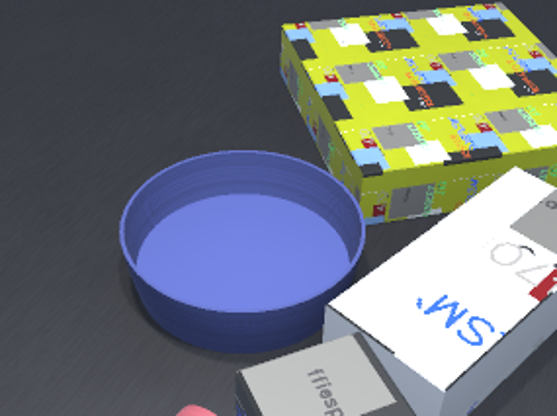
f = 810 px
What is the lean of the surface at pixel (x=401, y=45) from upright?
90 degrees.
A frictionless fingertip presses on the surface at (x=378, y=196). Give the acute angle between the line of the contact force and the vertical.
90 degrees.
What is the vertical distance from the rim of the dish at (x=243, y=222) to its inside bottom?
23 mm.
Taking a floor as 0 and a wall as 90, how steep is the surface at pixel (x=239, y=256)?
0 degrees.
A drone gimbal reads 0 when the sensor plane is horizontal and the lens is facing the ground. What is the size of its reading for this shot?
50 degrees.
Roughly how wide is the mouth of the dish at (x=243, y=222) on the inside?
102 mm.
